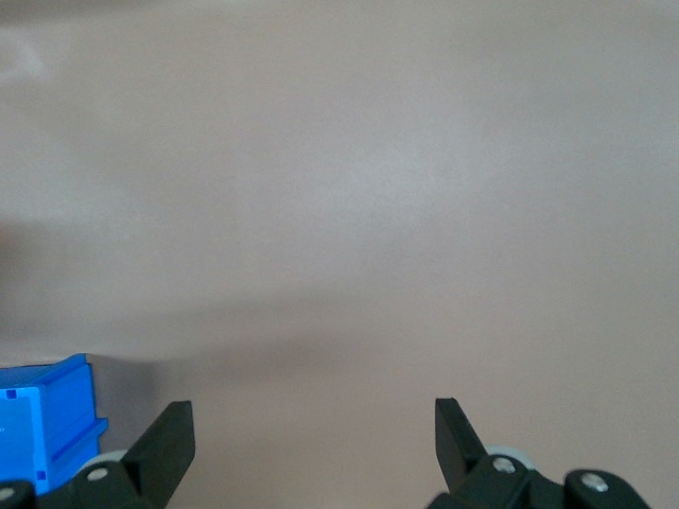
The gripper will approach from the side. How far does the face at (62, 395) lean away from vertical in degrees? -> 6
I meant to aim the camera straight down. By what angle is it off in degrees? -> 4
